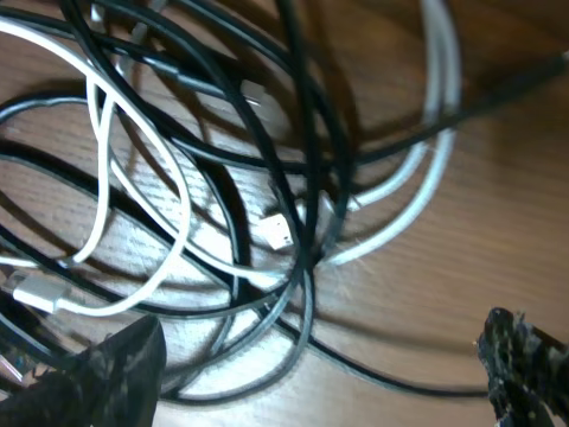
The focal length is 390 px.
The estimated depth of pixel (491, 87) from the camera is 11.5 cm.
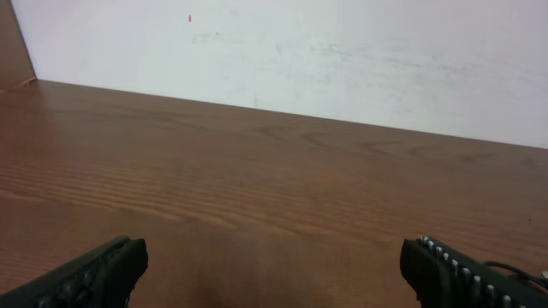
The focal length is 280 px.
The estimated depth of pixel (310, 130) from the camera is 56.8 cm.
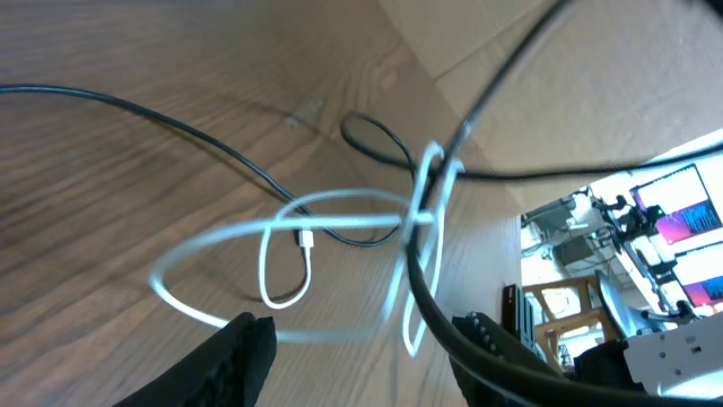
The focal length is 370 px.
The estimated depth of pixel (356, 78) from the camera is 55.8 cm.
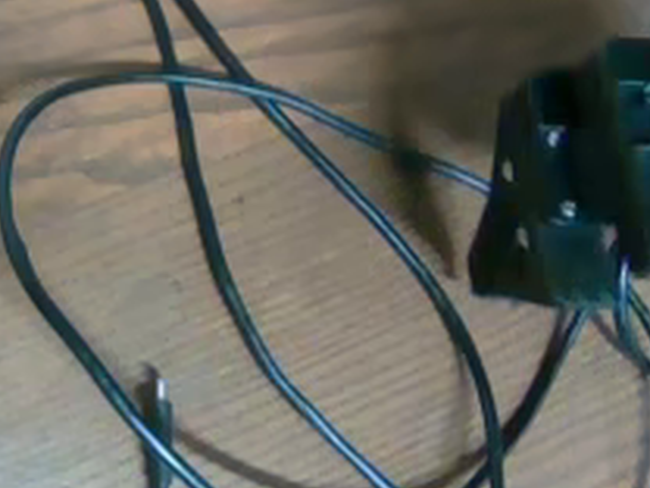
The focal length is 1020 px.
The estimated depth of pixel (192, 308) from the camera is 33.7 cm.
